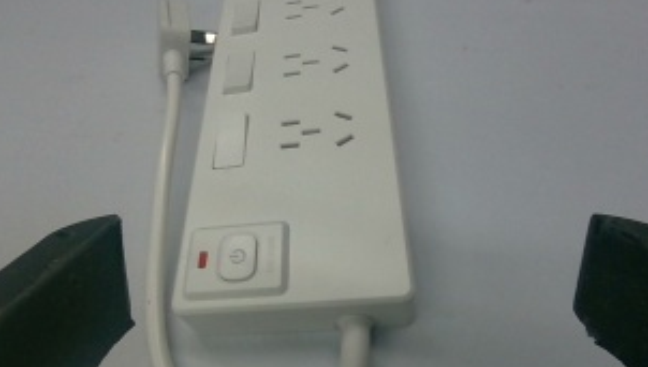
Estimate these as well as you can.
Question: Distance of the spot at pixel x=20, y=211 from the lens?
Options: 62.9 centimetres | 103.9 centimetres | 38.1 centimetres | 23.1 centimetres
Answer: 23.1 centimetres

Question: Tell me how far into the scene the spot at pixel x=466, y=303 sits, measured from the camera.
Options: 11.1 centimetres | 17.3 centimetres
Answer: 17.3 centimetres

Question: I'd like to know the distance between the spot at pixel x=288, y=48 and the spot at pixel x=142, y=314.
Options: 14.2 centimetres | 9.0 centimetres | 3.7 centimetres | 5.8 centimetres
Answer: 14.2 centimetres

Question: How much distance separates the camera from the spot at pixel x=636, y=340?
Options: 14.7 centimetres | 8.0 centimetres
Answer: 8.0 centimetres

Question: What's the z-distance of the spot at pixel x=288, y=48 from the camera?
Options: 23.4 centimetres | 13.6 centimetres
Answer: 23.4 centimetres

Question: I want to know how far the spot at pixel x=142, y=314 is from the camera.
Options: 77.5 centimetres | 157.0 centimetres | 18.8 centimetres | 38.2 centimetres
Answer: 18.8 centimetres

